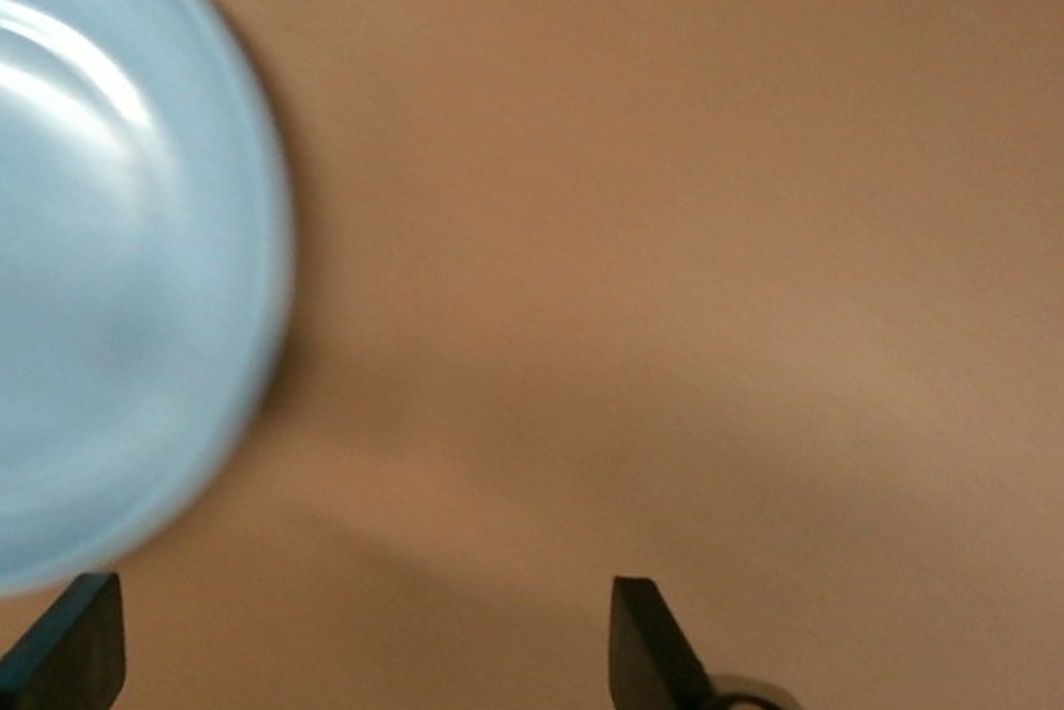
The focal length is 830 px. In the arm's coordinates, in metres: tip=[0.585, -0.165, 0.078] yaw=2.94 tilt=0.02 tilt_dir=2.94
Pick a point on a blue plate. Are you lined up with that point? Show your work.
Blue plate: at (7, 116)
Spot straight below the gripper: (379, 495)
Error right in the image ~ -0.102 m
Error up in the image ~ 0.113 m
Image right, in the arm's axes = (cos(yaw), sin(yaw)) = (cos(2.94), sin(2.94)) = (-0.980, 0.200)
Image up, in the arm's axes = (-sin(yaw), cos(yaw)) = (-0.200, -0.980)
Move = error right * image right + error up * image up = -0.102 * (-0.980, 0.200) + 0.113 * (-0.200, -0.980) = (0.077, -0.131) m
New position = tip + move = (0.585, -0.165) + (0.077, -0.131) = (0.662, -0.296) m
Distance to move = sqrt(0.077**2 + (-0.131)**2) = 0.152 m
Lined up (within 0.02 m)? 0.152 >= 0.02, so no
